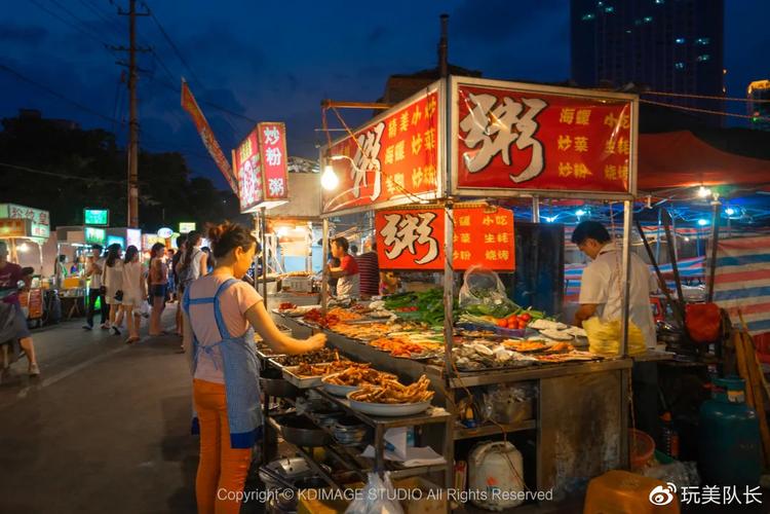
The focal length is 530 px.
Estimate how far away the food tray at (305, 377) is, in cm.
441.0
